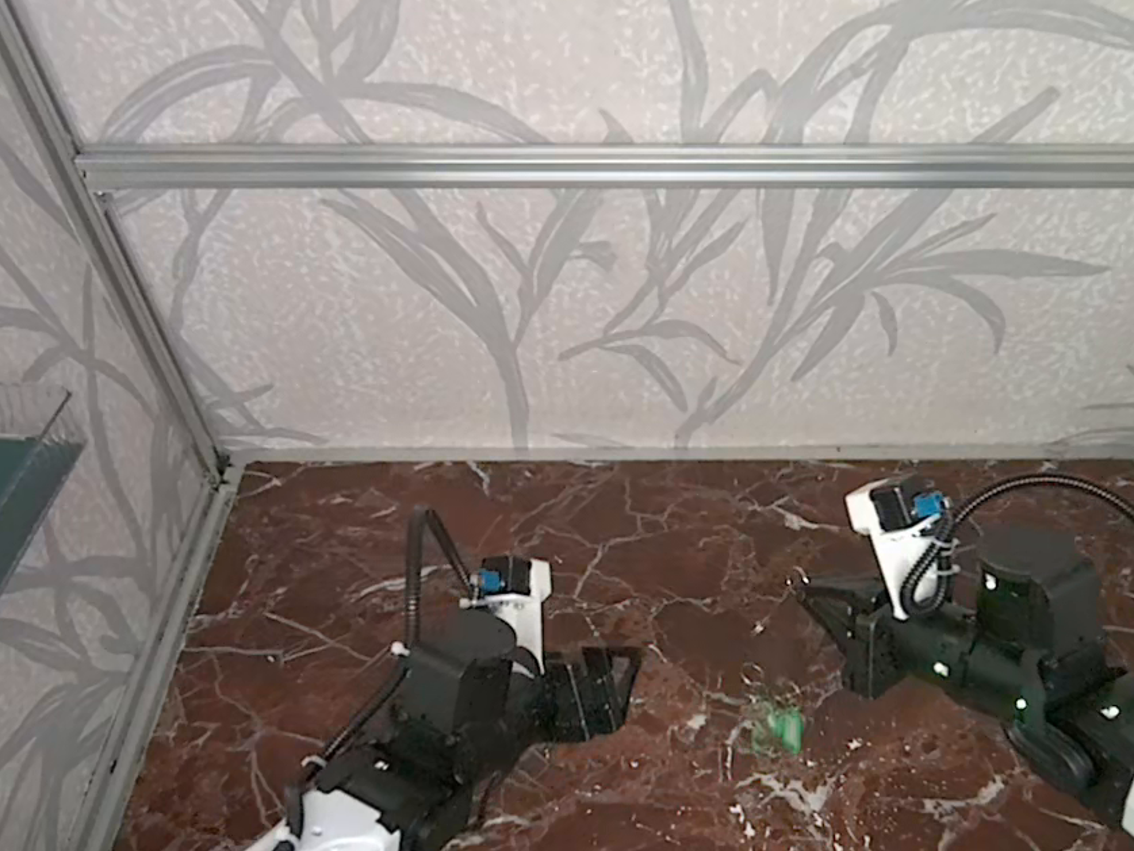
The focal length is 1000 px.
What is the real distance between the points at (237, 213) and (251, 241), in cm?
3.5
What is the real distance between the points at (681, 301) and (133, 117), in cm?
57.1
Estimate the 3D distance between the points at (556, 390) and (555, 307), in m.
0.120
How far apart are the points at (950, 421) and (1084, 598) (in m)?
0.728
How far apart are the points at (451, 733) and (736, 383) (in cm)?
70.1
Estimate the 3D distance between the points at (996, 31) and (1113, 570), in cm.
59.2
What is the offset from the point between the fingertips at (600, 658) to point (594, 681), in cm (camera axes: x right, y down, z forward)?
0.0, 0.6, -9.6
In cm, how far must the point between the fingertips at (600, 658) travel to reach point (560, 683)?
10.6
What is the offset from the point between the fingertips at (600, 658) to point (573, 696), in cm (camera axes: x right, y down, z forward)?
-1.5, 1.6, -10.6
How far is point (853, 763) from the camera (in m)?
0.977
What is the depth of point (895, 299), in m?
1.126
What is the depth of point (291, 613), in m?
1.093
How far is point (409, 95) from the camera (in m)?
0.936
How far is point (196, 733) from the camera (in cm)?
99.8
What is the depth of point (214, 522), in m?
1.212
